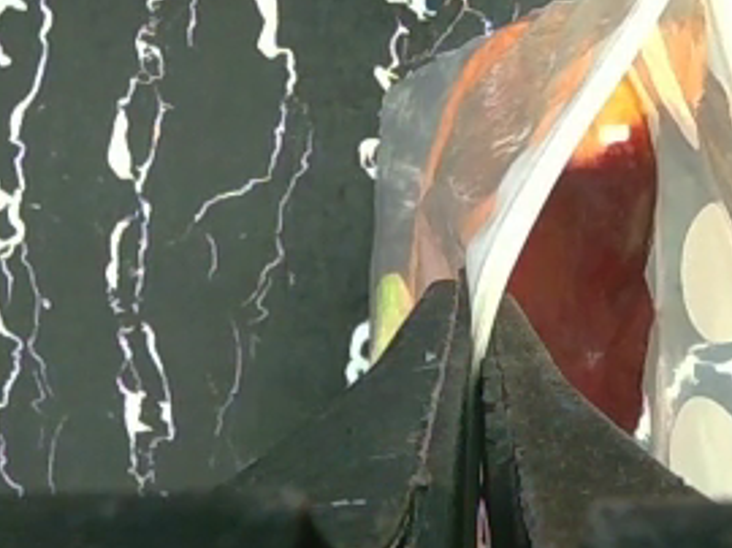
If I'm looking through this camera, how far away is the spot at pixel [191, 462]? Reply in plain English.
Seen from the camera, the spot at pixel [191, 462] lies at a depth of 40.8cm.
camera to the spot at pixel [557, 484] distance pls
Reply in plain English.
The estimated depth of the spot at pixel [557, 484] from the camera is 8.1cm.
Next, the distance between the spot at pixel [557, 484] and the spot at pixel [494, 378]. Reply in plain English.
The actual distance between the spot at pixel [557, 484] and the spot at pixel [494, 378] is close to 2.8cm.
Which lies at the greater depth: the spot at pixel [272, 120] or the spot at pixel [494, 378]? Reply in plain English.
Of the two, the spot at pixel [272, 120] and the spot at pixel [494, 378], the farther is the spot at pixel [272, 120].
